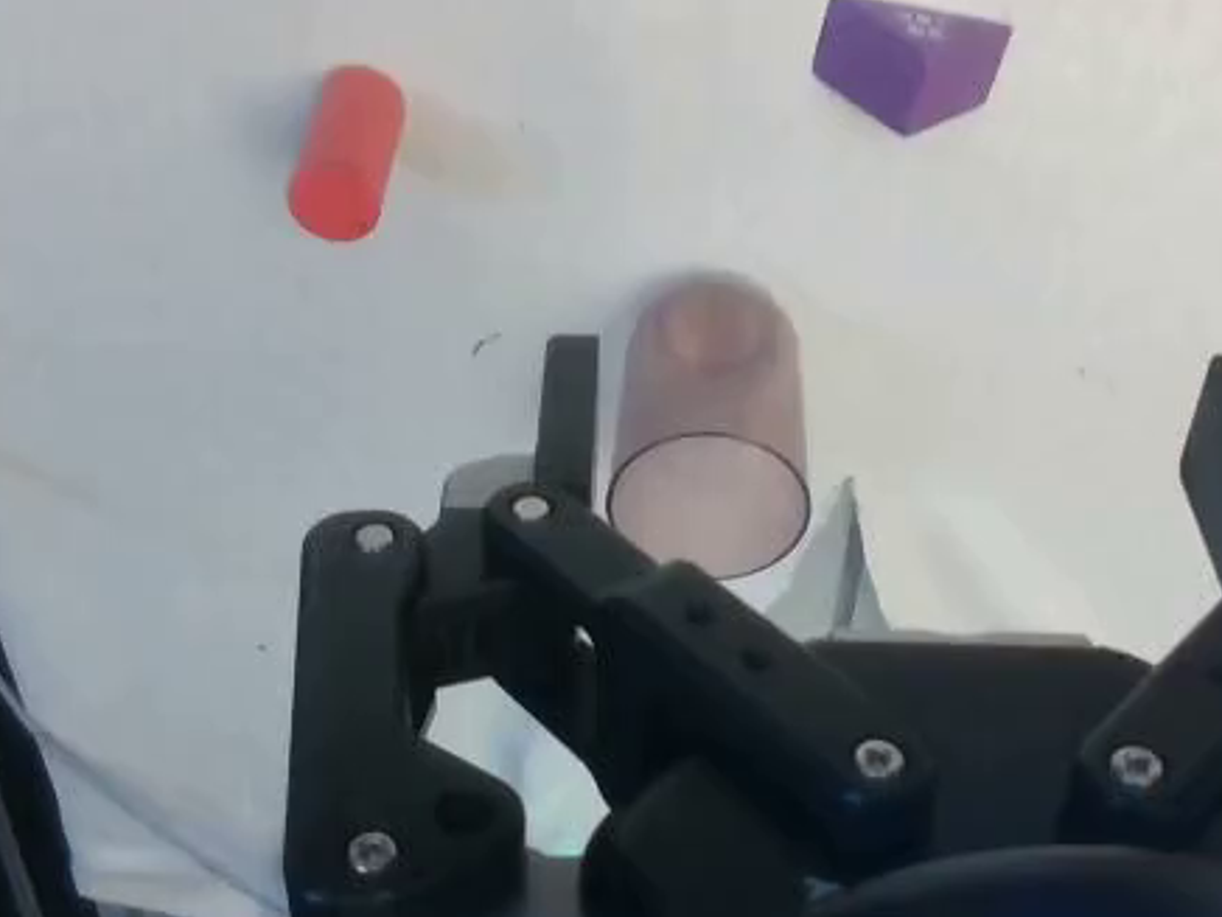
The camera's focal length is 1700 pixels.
Grasp planning: width of the purple block near (912,65)?
(1) 24 mm
(2) 50 mm
(3) 35 mm
(4) 16 mm

(3) 35 mm

How long is the purple block near (912,65), measured along its longest visible side?
(1) 27 mm
(2) 57 mm

(2) 57 mm

